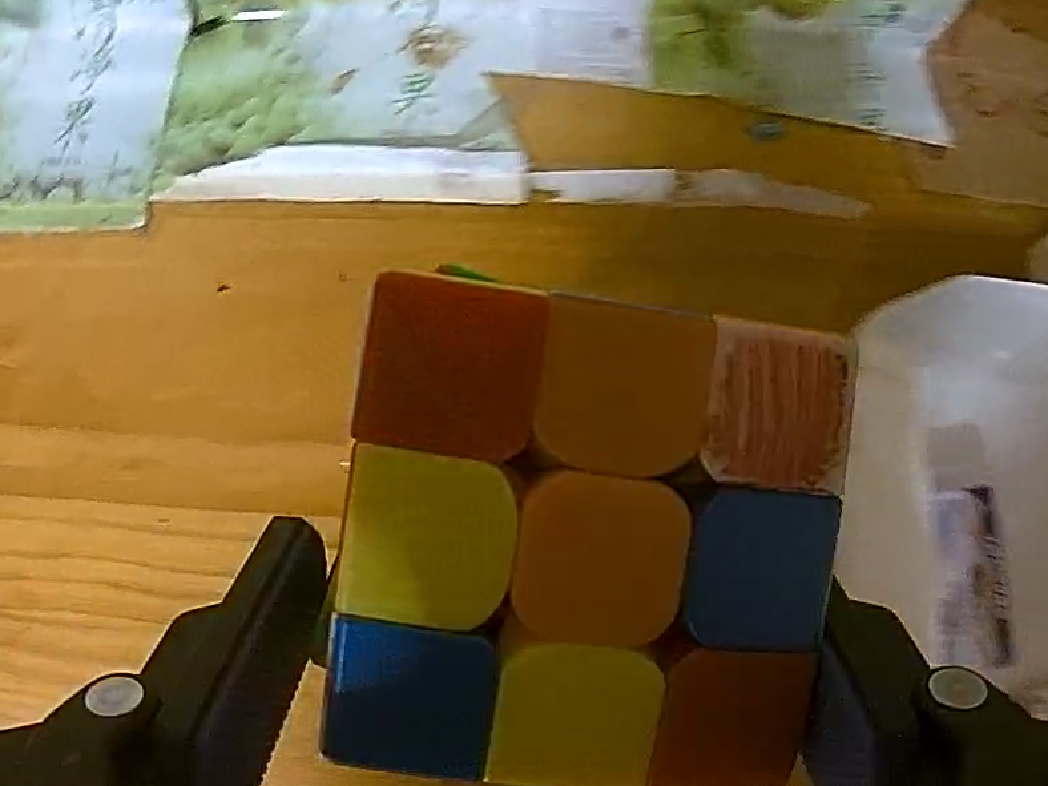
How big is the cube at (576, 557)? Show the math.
Physical span ≈ 1.8 cm
Edge pixels: (516, 550), (684, 570)
Apparent span = √((684 − 516)² + (570 − 550)²) = 169 px
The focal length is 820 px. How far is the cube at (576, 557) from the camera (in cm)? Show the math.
Distance = focal length × physical span ÷ apparent span = 820 × 1.8 ÷ 169 = 8.7 cm
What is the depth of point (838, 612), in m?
0.087
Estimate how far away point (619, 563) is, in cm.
8.1
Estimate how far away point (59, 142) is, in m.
0.312
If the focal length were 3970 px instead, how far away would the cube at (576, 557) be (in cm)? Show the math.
Distance = focal length × physical span ÷ apparent span = 3970 × 1.8 ÷ 169 = 42.3 cm
